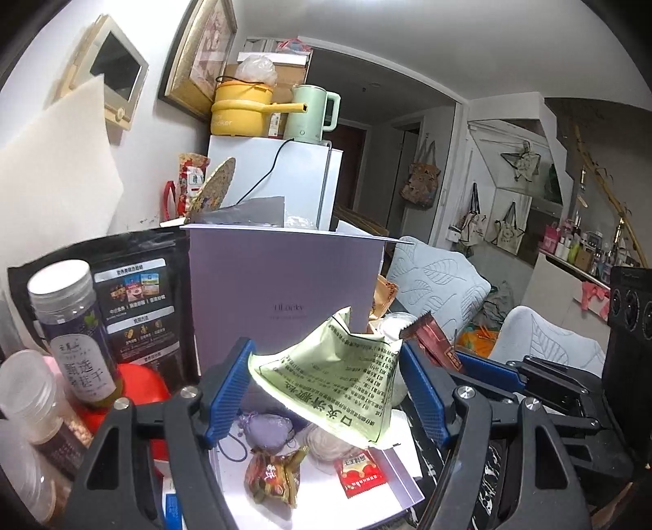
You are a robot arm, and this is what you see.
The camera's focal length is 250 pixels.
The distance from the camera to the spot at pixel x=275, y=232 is twenty-five centimetres.
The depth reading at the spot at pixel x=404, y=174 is two hundred seventy-eight centimetres.
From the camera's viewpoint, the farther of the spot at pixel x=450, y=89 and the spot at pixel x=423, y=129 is the spot at pixel x=423, y=129.
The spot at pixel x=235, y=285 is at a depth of twenty-five centimetres.
